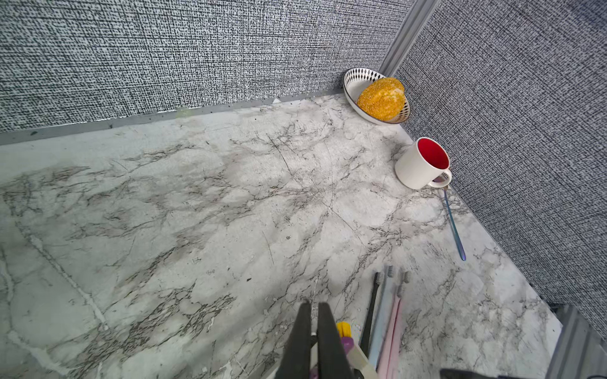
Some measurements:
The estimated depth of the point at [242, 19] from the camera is 368 mm.
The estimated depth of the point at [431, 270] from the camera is 404 mm.
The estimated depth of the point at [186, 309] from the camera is 262 mm.
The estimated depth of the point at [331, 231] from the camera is 375 mm.
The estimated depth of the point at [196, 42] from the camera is 358 mm.
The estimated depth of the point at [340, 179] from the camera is 438 mm.
